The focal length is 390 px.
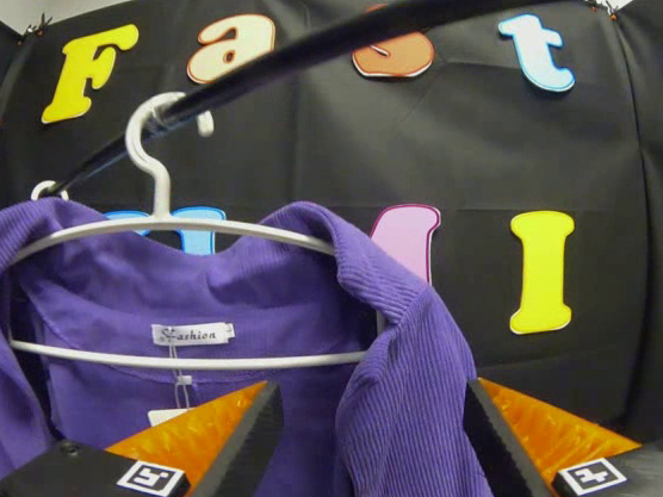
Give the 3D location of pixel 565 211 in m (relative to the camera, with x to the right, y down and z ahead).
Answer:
(0.522, -0.085, 0.734)

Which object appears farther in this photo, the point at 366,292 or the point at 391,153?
the point at 391,153

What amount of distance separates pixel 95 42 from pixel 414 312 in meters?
1.13

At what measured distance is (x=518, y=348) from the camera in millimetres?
721

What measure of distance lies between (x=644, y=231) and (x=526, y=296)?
0.41m

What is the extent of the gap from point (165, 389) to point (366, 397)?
134mm

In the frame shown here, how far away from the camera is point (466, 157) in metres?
0.74

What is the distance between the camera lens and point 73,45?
761 mm

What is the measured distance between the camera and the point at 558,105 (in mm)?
745

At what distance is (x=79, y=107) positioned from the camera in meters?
0.75

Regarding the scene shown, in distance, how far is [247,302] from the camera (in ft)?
0.83

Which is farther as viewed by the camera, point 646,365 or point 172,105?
point 646,365

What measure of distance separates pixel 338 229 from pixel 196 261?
12.0cm

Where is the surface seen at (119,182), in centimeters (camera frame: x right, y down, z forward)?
(-48.2, -15.5, 75.5)

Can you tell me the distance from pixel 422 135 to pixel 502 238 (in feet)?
0.98

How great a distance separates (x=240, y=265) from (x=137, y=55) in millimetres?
880

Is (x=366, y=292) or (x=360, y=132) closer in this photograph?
(x=366, y=292)

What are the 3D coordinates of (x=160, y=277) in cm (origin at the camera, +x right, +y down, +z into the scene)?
(-12.2, 2.5, 25.1)

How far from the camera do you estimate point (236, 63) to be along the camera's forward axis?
0.77 metres

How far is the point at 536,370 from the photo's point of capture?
0.72 metres

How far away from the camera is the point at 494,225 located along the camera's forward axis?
2.410 ft
